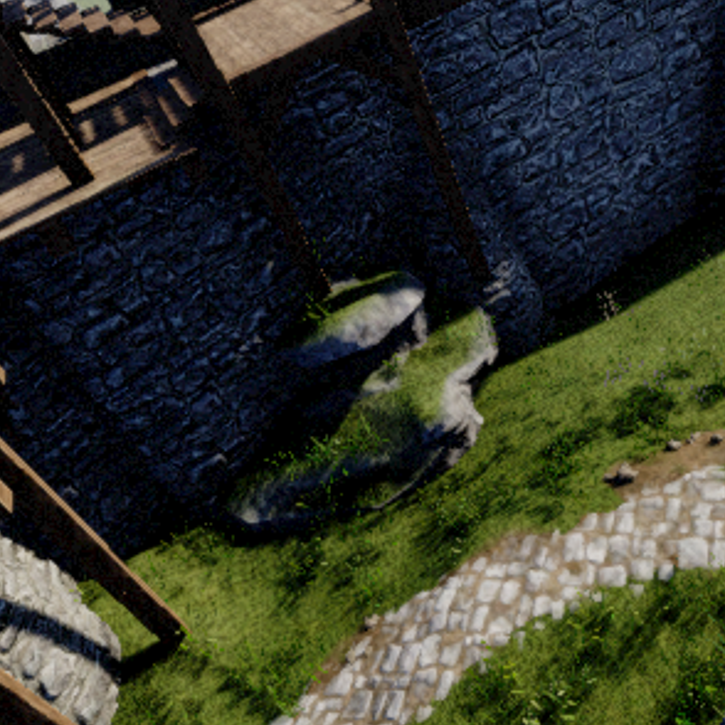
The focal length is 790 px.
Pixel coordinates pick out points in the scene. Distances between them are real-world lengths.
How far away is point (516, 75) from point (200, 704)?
1197cm

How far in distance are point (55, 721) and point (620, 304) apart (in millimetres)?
12556

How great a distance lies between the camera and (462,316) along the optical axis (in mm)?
16240

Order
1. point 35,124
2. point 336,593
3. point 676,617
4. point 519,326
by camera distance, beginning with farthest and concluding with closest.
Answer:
1. point 519,326
2. point 336,593
3. point 35,124
4. point 676,617

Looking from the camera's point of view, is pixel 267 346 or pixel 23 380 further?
pixel 267 346

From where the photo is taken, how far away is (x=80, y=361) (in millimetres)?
13631

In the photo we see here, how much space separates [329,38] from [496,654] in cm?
935

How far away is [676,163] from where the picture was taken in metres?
18.0

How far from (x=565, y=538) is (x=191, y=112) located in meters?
8.70

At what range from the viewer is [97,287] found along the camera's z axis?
13.2 metres

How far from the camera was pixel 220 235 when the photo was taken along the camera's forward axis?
541 inches

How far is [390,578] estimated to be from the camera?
13.6 metres

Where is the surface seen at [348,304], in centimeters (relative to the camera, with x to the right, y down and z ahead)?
(-17, -112, 1473)

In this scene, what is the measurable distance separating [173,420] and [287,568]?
10.3 feet

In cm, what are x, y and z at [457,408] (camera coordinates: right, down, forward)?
(182, 78, 1481)

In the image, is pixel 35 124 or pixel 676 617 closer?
pixel 676 617

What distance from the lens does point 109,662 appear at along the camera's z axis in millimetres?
13430

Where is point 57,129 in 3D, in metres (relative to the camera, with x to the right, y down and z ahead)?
(-4.33, -3.48, 12.18)

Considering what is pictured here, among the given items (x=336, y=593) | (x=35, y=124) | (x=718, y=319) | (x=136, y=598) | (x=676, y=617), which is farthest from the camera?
(x=718, y=319)

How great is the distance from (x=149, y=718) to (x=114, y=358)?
5212 mm

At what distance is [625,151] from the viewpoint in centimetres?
1718

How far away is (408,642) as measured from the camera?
12.1m

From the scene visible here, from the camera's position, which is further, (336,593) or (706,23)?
(706,23)
